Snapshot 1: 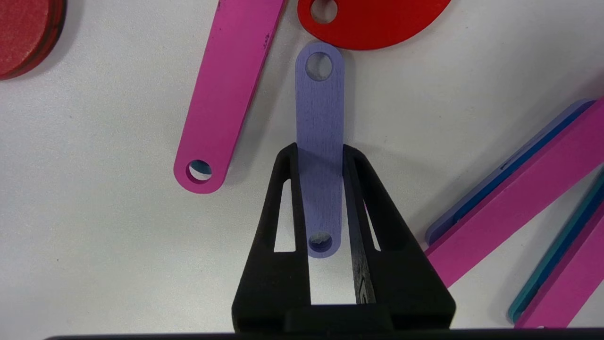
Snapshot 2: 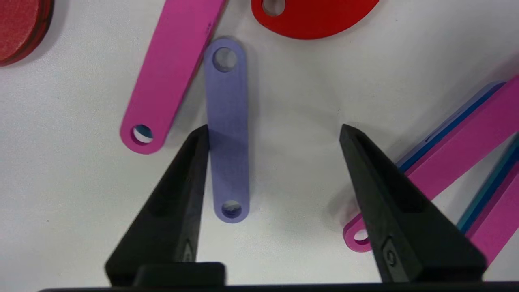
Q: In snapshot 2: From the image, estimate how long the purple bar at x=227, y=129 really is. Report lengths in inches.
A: 3.5 inches.
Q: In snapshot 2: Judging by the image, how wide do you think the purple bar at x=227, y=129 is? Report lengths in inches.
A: 0.7 inches.
